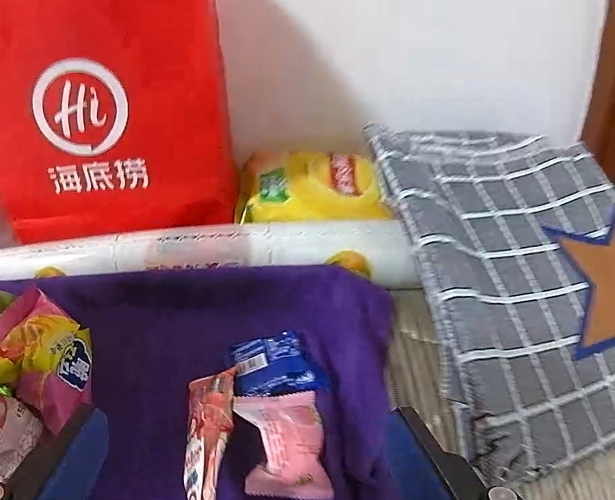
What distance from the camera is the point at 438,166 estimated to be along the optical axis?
36.9 centimetres

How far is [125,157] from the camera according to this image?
1.005 ft

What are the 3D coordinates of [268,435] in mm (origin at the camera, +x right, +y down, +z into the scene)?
(-20, 103, 215)

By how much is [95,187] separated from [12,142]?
89 mm

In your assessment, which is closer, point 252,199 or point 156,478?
point 156,478

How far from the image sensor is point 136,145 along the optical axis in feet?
0.988

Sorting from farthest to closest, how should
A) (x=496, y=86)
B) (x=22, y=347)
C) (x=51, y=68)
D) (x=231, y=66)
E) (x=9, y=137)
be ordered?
(x=496, y=86)
(x=231, y=66)
(x=9, y=137)
(x=51, y=68)
(x=22, y=347)

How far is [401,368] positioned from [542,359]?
10.9 cm

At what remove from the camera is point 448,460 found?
3.19 inches

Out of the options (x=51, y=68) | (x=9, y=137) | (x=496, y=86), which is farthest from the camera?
(x=496, y=86)

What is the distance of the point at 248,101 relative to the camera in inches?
16.20

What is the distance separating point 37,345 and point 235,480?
0.148m

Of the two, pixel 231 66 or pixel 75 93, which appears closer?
pixel 75 93

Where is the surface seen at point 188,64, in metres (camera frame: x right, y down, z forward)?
(-0.078, -0.133, 0.263)

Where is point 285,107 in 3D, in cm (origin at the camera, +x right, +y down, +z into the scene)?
(-2.0, -15.2, 42.2)

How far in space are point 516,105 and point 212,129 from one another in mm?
365

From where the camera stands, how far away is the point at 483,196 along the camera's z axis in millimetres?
360

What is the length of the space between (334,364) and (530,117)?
0.403m

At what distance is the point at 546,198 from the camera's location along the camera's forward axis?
0.361 meters

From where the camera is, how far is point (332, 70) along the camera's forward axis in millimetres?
402

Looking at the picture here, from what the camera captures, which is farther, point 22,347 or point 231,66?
point 231,66

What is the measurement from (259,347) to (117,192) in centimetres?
18.3

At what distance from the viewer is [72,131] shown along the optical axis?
0.936ft
